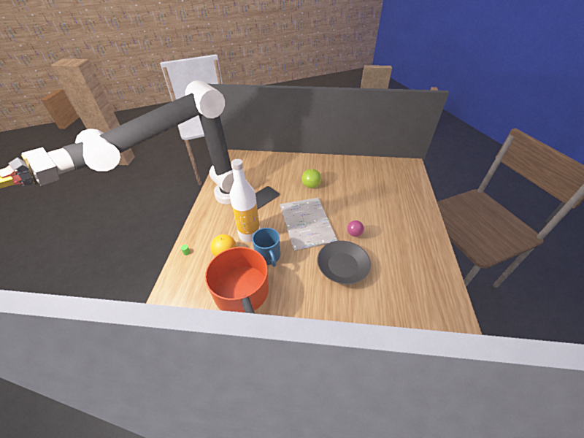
Q1. Checking: how far is the bottle at (244, 204) from the pot at (238, 279)?
A1. 232 mm

Q2. Give me the range from the camera to the mug at (267, 241).
A2. 977 mm

Q3. What's the z-distance of the plate at (344, 262) from the camera?
A3. 934 mm

Q4. What distance is the pot at (238, 279) from the camera at?
A4. 895 mm

Q5. What distance is point (368, 326) from the camera at?
A5. 244 mm

Q6. Which sits in front relative to the camera, the bottle at (244, 204) or point (293, 220)?
A6. the bottle at (244, 204)

Q7. Along the camera's optical axis, how much farther is point (55, 217) than point (260, 201)?
A7. 1137 mm

Q8. Tell me if point (323, 220) is nearer to the camera than 400 mm. Reply YES or NO.
A8. NO

